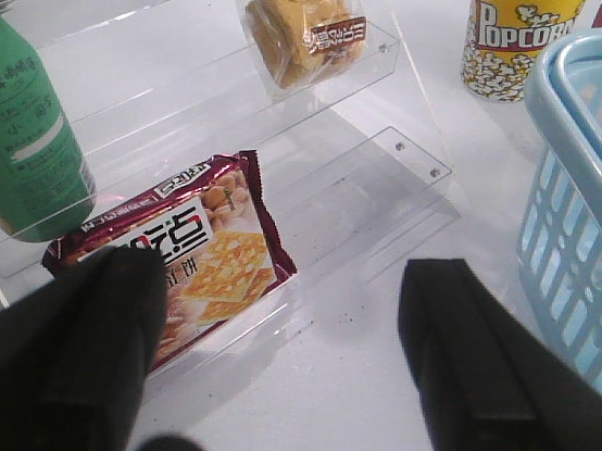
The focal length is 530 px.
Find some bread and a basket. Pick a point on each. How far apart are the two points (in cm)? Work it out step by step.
Bread: at (284, 13), depth ≈ 39.1 cm
Basket: at (578, 236), depth ≈ 31.9 cm
Offset in the image plane ≈ 23.3 cm
Depth offset = 39.1 − 31.9 = 7.2 cm
Distance = √(offset in the image plane² + depth offset²) = √(23.3² + 7.2²) = 24.4 cm
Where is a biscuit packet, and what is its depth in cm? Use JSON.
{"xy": [209, 223], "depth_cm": 35.4}
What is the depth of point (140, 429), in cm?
36.5
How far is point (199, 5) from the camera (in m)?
0.749
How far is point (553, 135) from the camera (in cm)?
29.2
